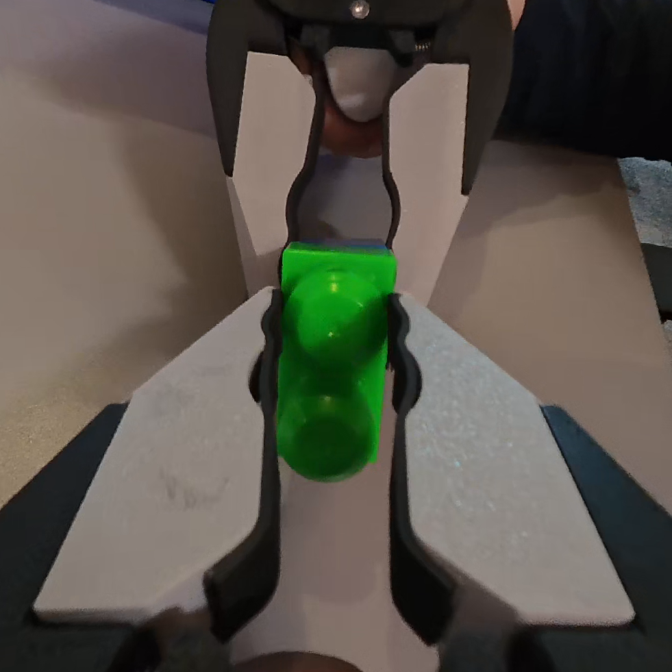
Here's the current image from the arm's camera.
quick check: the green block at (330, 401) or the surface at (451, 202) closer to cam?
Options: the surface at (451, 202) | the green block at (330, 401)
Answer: the green block at (330, 401)
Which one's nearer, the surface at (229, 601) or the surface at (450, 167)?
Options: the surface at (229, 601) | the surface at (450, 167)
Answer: the surface at (229, 601)
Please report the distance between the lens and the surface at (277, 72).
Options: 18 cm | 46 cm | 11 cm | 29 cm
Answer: 18 cm
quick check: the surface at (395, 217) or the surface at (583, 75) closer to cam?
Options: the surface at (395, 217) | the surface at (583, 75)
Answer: the surface at (395, 217)
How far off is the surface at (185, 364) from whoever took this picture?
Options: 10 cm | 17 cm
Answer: 10 cm
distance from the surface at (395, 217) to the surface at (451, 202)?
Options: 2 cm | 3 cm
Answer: 2 cm
